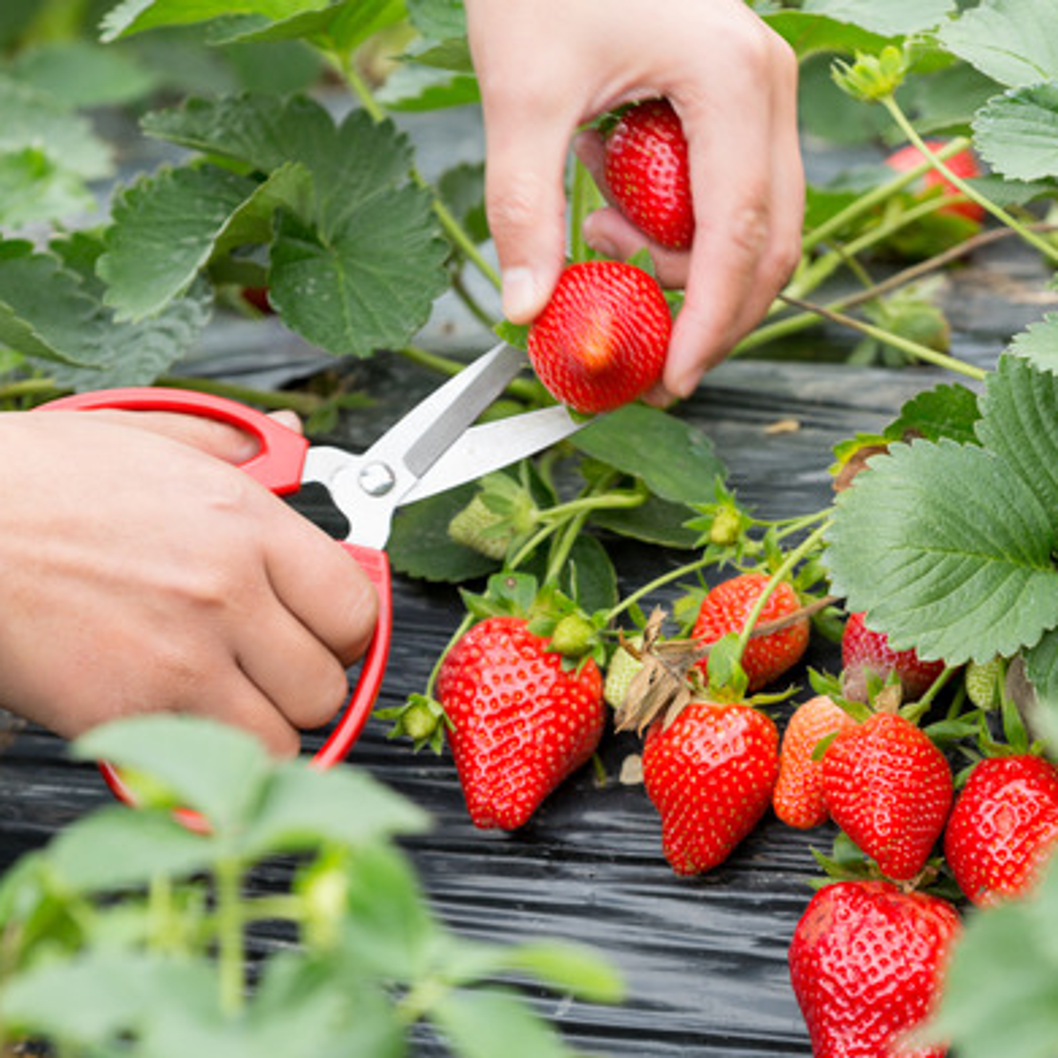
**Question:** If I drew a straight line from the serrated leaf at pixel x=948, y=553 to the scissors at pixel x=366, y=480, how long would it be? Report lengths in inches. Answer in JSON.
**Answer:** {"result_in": 7.2}

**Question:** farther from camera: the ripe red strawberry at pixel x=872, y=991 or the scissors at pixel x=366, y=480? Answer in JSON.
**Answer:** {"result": "scissors"}

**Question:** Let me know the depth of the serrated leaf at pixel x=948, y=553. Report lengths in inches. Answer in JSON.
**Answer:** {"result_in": 27.1}

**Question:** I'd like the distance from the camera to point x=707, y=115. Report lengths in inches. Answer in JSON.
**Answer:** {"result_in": 28.7}

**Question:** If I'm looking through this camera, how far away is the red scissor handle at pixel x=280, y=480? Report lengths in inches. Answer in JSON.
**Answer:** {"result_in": 29.6}

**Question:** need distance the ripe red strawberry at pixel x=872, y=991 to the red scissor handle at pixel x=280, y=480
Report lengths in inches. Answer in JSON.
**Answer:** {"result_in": 9.3}

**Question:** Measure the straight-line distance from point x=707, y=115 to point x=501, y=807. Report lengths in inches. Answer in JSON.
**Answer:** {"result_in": 8.0}

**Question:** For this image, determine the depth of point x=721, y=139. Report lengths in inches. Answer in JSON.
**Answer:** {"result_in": 28.6}

